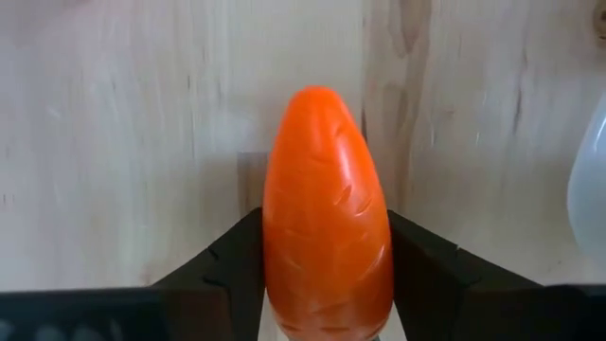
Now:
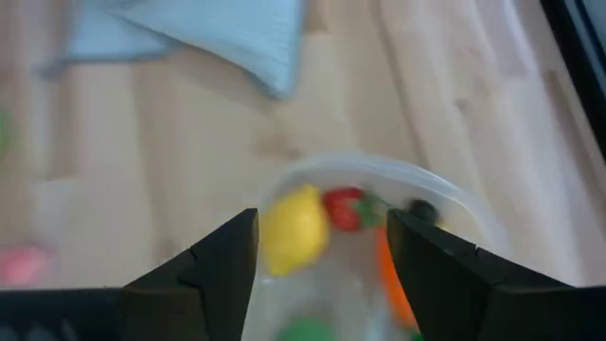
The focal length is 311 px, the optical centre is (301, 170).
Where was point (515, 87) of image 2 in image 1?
out of view
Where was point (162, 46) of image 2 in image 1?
out of view
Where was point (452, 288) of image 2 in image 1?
on the gripper
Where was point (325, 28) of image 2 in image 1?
out of view
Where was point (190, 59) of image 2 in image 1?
out of view
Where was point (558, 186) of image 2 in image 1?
out of view
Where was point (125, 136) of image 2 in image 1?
out of view
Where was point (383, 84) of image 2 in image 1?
out of view
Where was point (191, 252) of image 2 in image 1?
on the gripper
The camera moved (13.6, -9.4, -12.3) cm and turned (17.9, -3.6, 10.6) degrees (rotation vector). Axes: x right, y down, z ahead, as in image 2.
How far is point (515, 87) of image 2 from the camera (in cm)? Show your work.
Same point in image 1: out of view, so can't triangulate
Depth by eye ≈ 24.8 cm
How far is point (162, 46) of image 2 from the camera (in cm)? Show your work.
Same point in image 1: out of view, so can't triangulate
Depth by eye ≈ 26.0 cm
